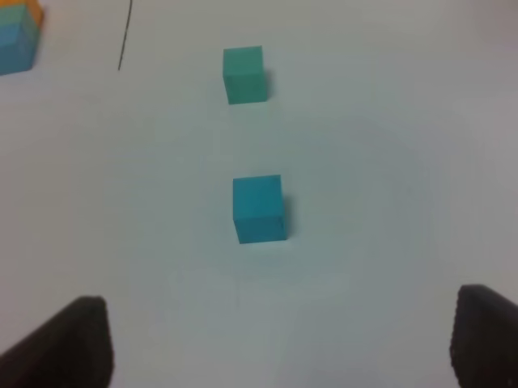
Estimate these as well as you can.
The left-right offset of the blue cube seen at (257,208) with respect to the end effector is 0.3 centimeters left.
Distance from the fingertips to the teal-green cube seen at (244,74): 39.4 centimeters.
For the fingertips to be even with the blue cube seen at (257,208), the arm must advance 25.0 centimeters.
